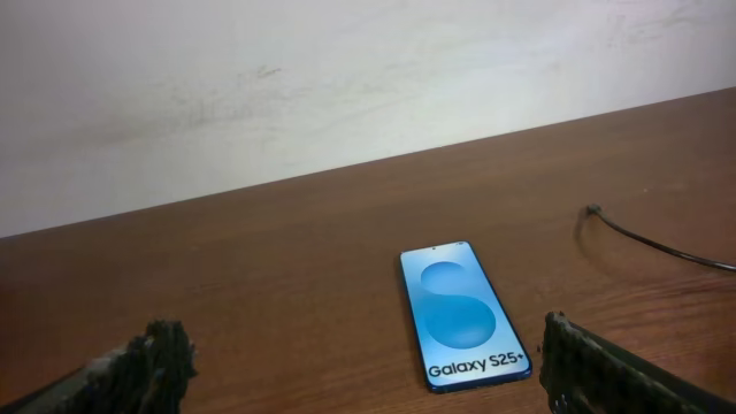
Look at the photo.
<question>To center the slippery-looking phone at 474,352 on the gripper's axis, what sideways and vertical motion is required? (in centimeters)</question>
<answer>Right 7.9 cm, down 14.8 cm</answer>
<question>How much approach distance remains between the fingertips and the slippery-looking phone at 474,352? (in centimeters)</question>
<answer>13.2 cm</answer>
